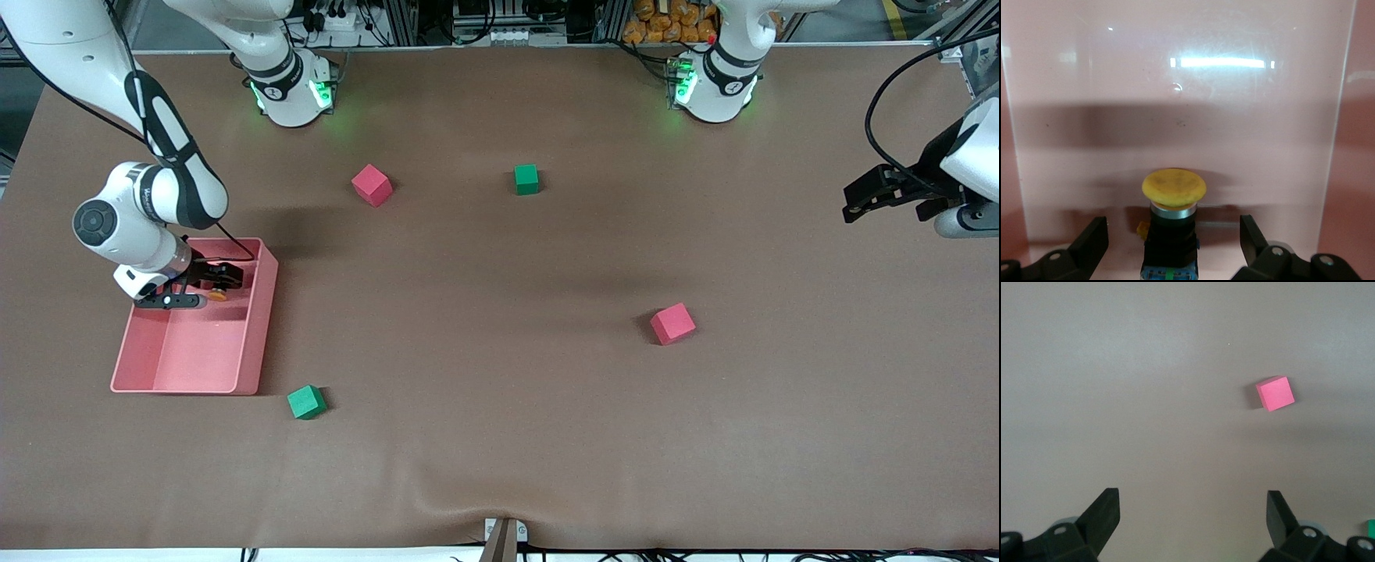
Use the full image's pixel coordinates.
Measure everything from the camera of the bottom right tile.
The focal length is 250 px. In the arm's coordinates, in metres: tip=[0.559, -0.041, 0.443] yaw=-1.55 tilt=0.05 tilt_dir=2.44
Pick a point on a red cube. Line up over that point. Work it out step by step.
Red cube: at (1274, 394)
Spot straight below the gripper: (1211, 411)
Gap right in the image ≈ 0.139 m
Gap up in the image ≈ 0.043 m
Image right, in the arm's axes = (cos(yaw), sin(yaw)) = (cos(-1.55), sin(-1.55)) = (0.021, -1.000)
Image up, in the arm's axes = (-sin(yaw), cos(yaw)) = (1.000, 0.021)
Move = gap right · image right + gap up · image up = 0.139 · (0.021, -1.000) + 0.043 · (1.000, 0.021) = (0.046, -0.138) m
Goal = tip + move = (0.559, -0.041) + (0.046, -0.138) = (0.605, -0.179) m
Distance to move = √(0.046² + (-0.138)²) = 0.145 m
Already lined up (within 0.02 m)? 0.145 ≥ 0.02, so no
